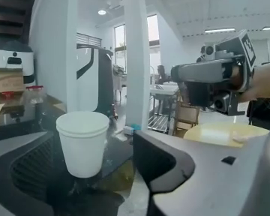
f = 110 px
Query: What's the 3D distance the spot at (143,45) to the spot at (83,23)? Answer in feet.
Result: 23.2
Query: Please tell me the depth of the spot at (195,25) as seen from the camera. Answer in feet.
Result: 12.4
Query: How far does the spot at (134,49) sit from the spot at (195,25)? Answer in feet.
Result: 14.1
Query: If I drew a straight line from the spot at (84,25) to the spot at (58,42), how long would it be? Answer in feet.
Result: 23.8
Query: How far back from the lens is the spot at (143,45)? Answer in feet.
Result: 4.0
